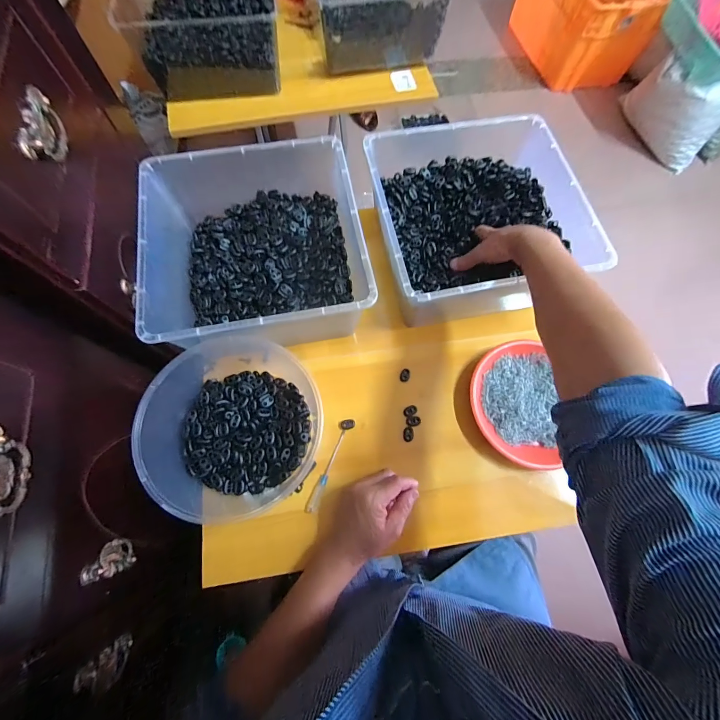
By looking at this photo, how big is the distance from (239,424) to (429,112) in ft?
5.090

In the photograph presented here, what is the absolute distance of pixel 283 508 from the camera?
1.544 ft

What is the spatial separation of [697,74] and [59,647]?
2.115m

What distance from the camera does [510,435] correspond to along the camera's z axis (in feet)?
1.634

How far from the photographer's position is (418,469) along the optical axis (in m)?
0.498

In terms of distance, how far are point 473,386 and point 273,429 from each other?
1.012 ft

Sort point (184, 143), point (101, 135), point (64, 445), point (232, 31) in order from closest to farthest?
point (64, 445) < point (101, 135) < point (232, 31) < point (184, 143)

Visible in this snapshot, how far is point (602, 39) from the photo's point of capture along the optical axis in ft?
4.343

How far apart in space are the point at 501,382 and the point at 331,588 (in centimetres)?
37.1

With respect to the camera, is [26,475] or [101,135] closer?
[26,475]

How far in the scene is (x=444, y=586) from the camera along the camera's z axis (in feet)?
1.676

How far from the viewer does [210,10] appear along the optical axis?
0.672 metres

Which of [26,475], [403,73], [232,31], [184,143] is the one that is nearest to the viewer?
[26,475]

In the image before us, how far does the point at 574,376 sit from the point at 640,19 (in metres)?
1.912

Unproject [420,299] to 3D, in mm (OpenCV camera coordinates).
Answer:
(78, -78, 428)

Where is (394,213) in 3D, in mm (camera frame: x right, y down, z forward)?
(58, -250, 566)

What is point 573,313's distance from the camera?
0.329 m

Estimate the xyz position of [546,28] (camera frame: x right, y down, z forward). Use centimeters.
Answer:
(80.7, -143.6, 143.5)

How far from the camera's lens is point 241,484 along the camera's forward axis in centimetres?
46.7

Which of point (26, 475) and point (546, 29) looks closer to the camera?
point (26, 475)

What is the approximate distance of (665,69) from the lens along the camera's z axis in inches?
47.49

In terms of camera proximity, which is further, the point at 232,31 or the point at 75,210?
the point at 232,31

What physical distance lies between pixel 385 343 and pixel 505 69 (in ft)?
5.463
